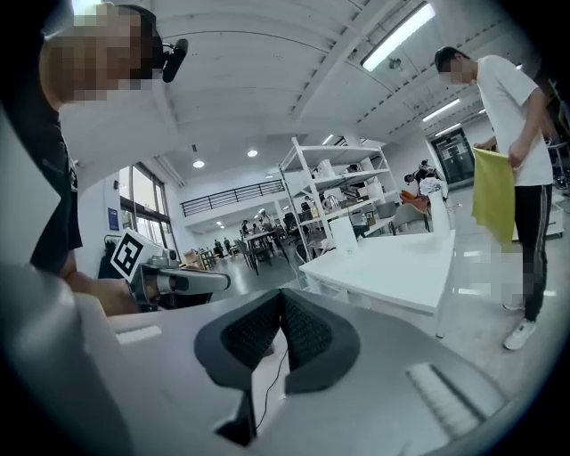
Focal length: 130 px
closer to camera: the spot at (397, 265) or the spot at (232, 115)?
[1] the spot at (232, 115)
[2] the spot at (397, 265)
[2] the spot at (397, 265)
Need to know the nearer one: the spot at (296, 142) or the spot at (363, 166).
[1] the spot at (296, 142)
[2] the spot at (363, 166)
[1] the spot at (296, 142)
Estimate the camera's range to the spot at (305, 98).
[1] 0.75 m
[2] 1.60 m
[2] 1.60 m
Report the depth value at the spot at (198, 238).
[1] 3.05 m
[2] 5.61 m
[2] 5.61 m
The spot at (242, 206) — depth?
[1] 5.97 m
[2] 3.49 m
[1] 5.97 m
